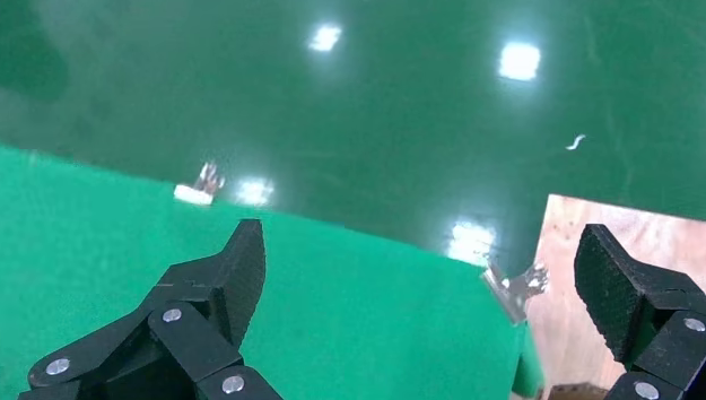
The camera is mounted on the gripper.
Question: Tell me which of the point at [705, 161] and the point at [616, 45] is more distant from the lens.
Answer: The point at [616, 45]

